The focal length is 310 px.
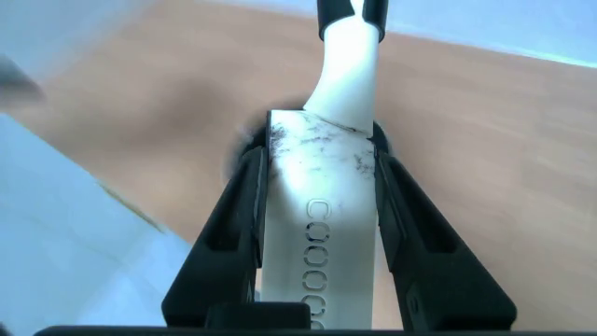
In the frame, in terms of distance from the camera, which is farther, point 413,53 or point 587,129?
point 413,53

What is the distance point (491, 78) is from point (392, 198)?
1.872 ft

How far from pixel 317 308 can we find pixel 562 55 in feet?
2.200

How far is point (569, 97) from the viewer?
49.0cm

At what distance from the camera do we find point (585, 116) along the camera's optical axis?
18.27 inches

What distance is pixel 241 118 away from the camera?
0.634 m

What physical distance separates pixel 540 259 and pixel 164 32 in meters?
1.053

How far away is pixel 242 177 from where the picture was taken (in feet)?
0.374

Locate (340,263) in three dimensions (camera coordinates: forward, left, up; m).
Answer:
(0.121, -0.017, -0.038)

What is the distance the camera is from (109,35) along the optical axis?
93.0cm

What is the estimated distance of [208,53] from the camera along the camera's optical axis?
814 mm

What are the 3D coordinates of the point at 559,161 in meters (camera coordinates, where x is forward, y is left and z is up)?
(0.432, -0.375, 0.010)

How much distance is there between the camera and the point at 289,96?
63.9 cm

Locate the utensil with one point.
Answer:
(322,215)

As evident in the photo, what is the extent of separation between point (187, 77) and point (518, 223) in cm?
74.2

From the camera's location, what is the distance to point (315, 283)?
0.120m

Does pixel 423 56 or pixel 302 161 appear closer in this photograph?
pixel 302 161

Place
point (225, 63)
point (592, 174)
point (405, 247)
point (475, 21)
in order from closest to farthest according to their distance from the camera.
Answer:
point (405, 247) < point (592, 174) < point (475, 21) < point (225, 63)
